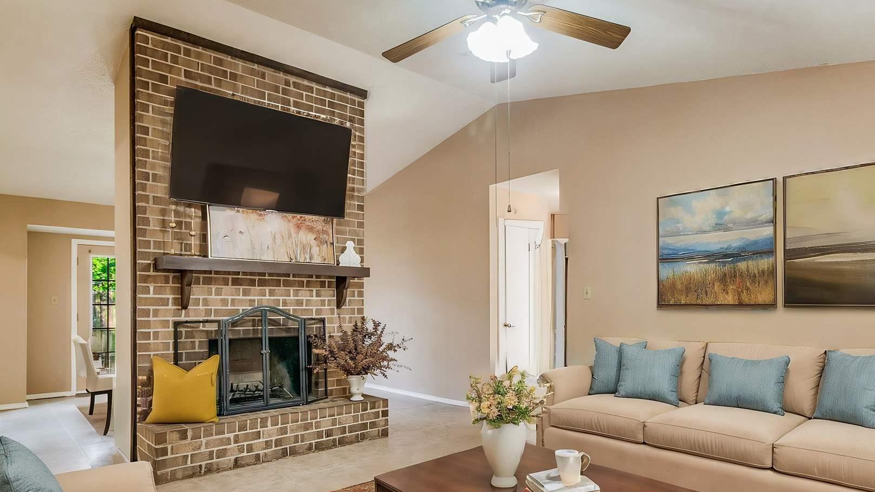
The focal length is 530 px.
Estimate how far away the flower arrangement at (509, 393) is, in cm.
205.1
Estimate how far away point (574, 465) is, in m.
1.928
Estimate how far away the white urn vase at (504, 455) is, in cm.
211.1
